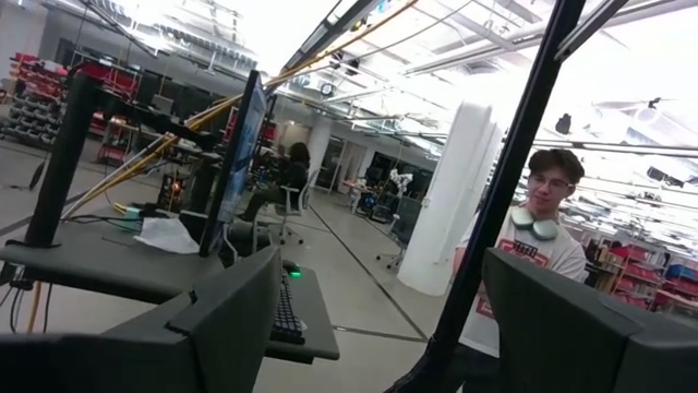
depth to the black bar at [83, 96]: 740 mm
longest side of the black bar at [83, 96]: 383 mm
